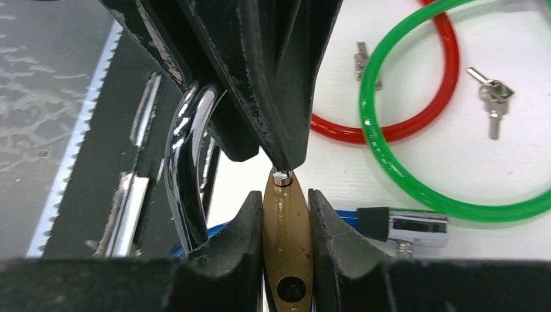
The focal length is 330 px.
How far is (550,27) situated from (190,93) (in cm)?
35.2

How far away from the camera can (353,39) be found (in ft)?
1.00

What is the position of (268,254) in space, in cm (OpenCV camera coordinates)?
(-0.2, 3.1, 10.7)

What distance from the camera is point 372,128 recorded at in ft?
0.81

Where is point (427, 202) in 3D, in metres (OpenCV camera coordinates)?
(0.107, 0.033, 0.228)

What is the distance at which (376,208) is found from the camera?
22.9 cm

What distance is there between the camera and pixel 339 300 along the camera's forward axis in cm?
6.5

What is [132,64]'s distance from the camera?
0.32 meters

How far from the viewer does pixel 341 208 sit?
248 mm

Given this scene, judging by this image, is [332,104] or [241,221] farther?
[332,104]

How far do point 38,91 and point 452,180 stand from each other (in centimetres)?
37.0

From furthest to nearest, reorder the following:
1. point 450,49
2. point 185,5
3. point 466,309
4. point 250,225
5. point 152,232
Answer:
point 450,49 → point 152,232 → point 250,225 → point 185,5 → point 466,309

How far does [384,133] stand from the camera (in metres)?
0.26

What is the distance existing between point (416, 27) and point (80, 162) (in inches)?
12.52

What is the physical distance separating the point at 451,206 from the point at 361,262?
18.6 centimetres

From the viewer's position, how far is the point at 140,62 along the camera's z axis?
31.7 cm

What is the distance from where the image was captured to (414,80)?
0.28 m

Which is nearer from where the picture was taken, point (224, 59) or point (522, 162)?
point (224, 59)

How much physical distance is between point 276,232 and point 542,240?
22.0 centimetres

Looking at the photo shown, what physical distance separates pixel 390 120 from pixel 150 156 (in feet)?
0.66

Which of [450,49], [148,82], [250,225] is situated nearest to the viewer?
[250,225]

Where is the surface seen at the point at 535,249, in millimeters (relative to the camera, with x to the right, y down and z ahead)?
(182, 65, 221)

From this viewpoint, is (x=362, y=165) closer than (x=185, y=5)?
No
